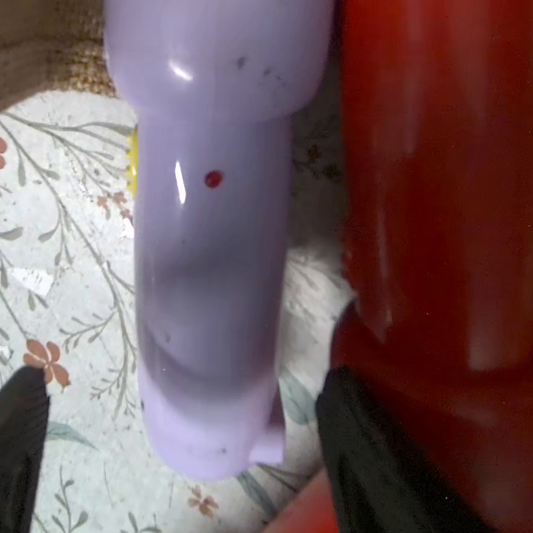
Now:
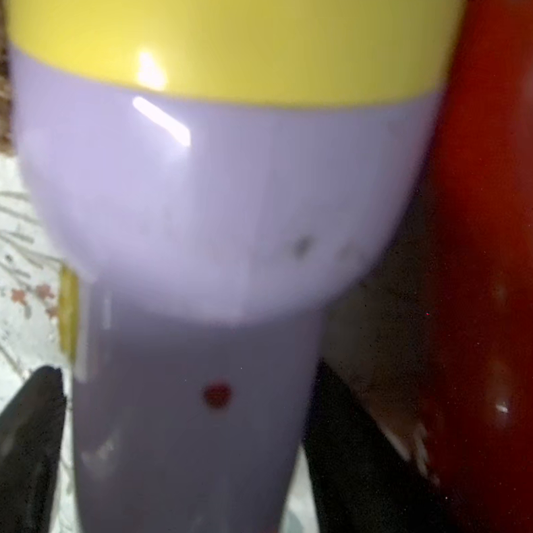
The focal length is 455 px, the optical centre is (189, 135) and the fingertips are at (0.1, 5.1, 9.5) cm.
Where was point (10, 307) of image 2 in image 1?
[96, 211]
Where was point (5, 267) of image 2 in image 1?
[93, 179]
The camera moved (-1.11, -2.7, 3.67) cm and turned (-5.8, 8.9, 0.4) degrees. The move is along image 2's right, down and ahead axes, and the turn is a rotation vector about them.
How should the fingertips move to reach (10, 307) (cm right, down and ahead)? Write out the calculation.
Same point in image 1: (96, 211)
Lens distortion: small
Without the rotation = (96, 211) rotated by (5.8, -8.9, -0.4) degrees = (21, 167)
Parallax in y = 167 − 307 = -140 px
Pixels from centre = 167 − 135 = 32 px
Depth = (focal length × move down − pixels from centre × move ahead) ÷ parallax = (455 × (-2.7) − 32 × 3.67) ÷ (-140) = (-1228.5 − 117.44) ÷ (-140) = -1345.94 ÷ (-140) = 9.6 cm
Right of the camera ≈ -3.8 cm
Down from the camera ≈ 3.4 cm
Offset = (right, down, depth) − fingertips = (-3.8, 3.4, 9.6) − (0.1, 5.1, 9.5) = (-3.9, -1.7, 0.1) cm
If I closed now, would that point be between the fingertips? maybe
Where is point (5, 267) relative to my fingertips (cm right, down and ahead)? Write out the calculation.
Same point in image 1: (93, 179)
Lens distortion: small
Without the rotation = (93, 179) rotated by (5.8, -8.9, -0.4) degrees = (17, 135)
Parallax in y = 135 − 267 = -132 px
Pixels from centre = 135 − 135 = 0 px
Depth = (focal length × move down − pixels from centre × move ahead) ÷ parallax = (455 × (-2.7) − 0 × 3.67) ÷ (-132) = (-1228.5 − 0) ÷ (-132) = -1228.5 ÷ (-132) = 9.3 cm
Right of the camera ≈ -3.8 cm
Down from the camera ≈ 2.5 cm
Offset = (right, down, depth) − fingertips = (-3.8, 2.5, 9.3) − (0.1, 5.1, 9.5) = (-3.9, -2.6, -0.2) cm
If I closed now, would that point be between the fingertips? no
